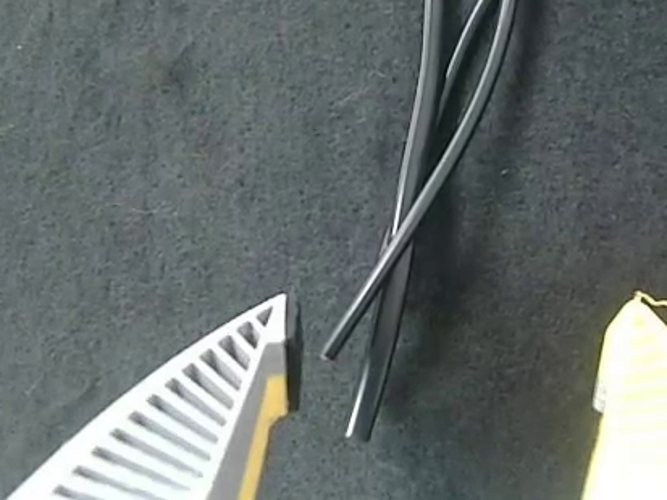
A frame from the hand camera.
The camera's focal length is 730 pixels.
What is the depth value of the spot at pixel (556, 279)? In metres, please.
0.144 metres
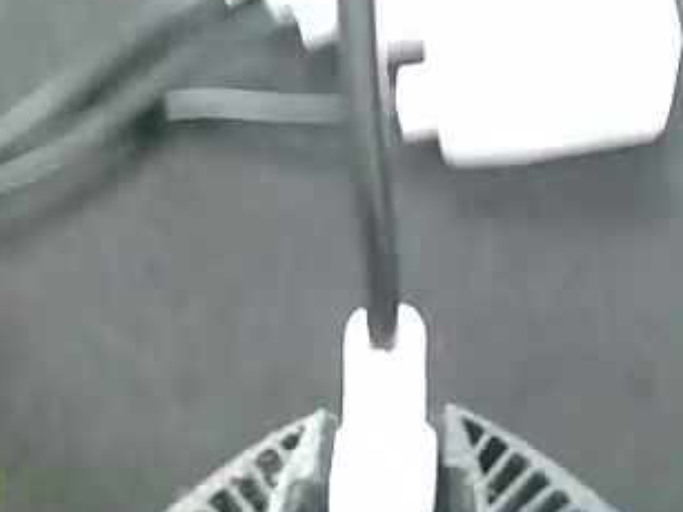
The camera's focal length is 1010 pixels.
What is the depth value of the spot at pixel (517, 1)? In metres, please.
0.203 metres
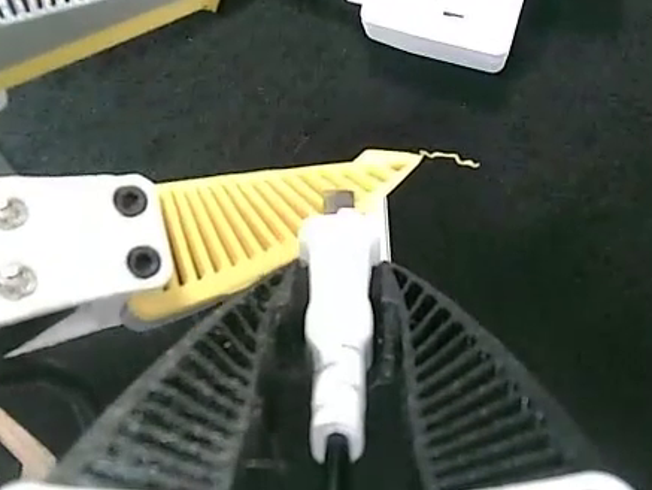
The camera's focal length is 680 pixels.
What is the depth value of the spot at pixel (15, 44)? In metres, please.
0.140 metres
